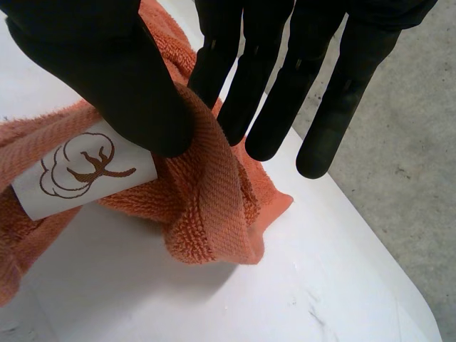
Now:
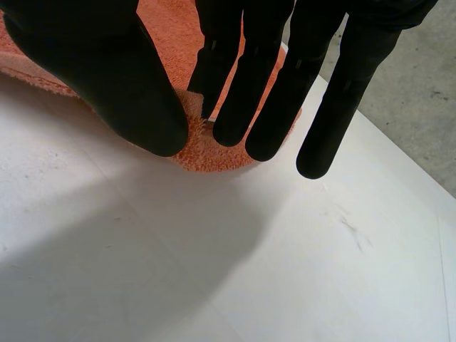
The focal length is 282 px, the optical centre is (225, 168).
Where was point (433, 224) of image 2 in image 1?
[393, 309]
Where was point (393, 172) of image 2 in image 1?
[357, 245]
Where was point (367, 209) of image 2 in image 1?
[335, 294]
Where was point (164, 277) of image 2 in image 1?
out of view
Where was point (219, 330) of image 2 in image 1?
out of view
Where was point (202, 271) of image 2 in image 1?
out of view
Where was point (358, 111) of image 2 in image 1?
[327, 173]
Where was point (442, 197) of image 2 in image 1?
[398, 274]
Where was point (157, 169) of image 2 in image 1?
[98, 241]
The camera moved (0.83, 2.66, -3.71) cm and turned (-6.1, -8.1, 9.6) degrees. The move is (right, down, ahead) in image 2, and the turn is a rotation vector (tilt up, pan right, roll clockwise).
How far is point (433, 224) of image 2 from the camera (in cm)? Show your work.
Match in image 1: (393, 309)
Lens distortion: small
With the camera's turn undone = (393, 309) rotated by (6.1, 8.1, -9.6) degrees = (464, 251)
Shift in x = 464 - 433 = 31 px
Pixels from centre = 464 - 225 = 239 px
Depth = (focal length · move right - pixels from centre · move ahead) / shift = (282 · 0.83 - 239 · (-3.71)) / 31 = (234.06 - (-886.69)) / 31 = 1120.75 / 31 = 36.2 cm
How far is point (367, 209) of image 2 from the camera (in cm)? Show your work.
Match in image 1: (335, 294)
Lens distortion: small
With the camera's turn undone = (335, 294) rotated by (6.1, 8.1, -9.6) degrees = (397, 243)
Shift in y = 243 - 209 = 34 px
Pixels from centre = 243 - 168 = 75 px
Depth = (focal length · move down - pixels from centre · move ahead) / shift = (282 · 2.66 - 75 · (-3.71)) / 34 = (750.12 - (-278.25)) / 34 = 1028.37 / 34 = 30.2 cm
